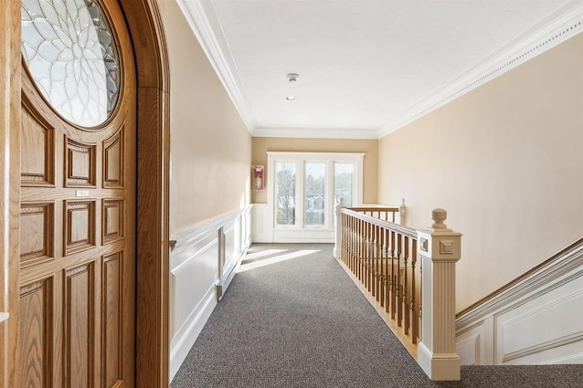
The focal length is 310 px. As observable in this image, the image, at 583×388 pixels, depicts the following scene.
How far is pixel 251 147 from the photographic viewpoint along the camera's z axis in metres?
6.91

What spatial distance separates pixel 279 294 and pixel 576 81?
10.6 feet

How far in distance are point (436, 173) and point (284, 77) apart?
2605 millimetres

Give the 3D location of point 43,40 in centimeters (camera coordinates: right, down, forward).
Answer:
(-83, -51, 104)

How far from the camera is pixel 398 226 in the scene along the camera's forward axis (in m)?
2.55

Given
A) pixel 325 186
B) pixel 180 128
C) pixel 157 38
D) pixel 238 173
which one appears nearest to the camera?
pixel 157 38

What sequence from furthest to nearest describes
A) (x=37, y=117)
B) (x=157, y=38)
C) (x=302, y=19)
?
(x=302, y=19), (x=157, y=38), (x=37, y=117)

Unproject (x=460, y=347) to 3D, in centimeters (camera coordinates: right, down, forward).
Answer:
(173, 158, 321)

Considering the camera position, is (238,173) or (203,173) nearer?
(203,173)

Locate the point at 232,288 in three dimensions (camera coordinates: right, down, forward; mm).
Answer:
(-680, 1085, 3596)

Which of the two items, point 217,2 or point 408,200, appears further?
point 408,200

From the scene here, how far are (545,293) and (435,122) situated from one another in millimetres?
2942

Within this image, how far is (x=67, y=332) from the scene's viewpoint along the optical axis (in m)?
1.15

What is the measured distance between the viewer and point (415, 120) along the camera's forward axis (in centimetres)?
535

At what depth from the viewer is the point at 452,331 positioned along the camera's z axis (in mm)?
1880

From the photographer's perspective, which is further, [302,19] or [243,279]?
[243,279]

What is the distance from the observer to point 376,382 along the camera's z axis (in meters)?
1.87

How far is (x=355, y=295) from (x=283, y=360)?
1.49m

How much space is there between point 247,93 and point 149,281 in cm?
349

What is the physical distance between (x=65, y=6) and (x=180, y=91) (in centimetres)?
91

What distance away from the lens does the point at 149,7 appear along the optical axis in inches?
57.8

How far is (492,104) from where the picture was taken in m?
3.41

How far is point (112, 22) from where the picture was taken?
4.62ft
